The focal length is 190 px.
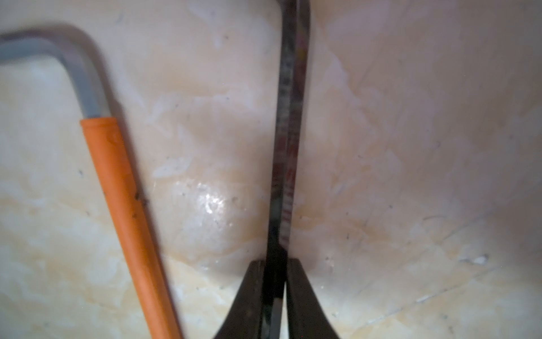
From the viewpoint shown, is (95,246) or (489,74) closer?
(489,74)

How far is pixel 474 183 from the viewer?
8.3cm

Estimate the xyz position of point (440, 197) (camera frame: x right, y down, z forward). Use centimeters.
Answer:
(7.6, 1.2, 8.5)

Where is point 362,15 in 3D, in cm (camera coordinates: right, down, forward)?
(3.4, -5.2, 7.0)

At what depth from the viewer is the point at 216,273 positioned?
3.79 inches

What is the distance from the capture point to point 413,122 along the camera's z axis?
78mm

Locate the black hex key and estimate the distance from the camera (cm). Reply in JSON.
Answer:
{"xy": [288, 147], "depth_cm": 7.9}

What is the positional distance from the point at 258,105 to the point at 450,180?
8.9cm

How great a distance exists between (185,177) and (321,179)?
0.06m

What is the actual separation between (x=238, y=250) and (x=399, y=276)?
81 millimetres

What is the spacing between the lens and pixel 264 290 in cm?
8.9

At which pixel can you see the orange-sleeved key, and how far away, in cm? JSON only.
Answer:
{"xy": [123, 191], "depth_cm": 7.8}

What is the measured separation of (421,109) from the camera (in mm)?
77

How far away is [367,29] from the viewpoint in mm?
71

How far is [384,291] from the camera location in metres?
0.10

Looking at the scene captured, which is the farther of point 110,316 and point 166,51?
point 110,316

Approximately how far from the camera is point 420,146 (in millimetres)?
80

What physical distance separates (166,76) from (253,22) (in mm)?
39
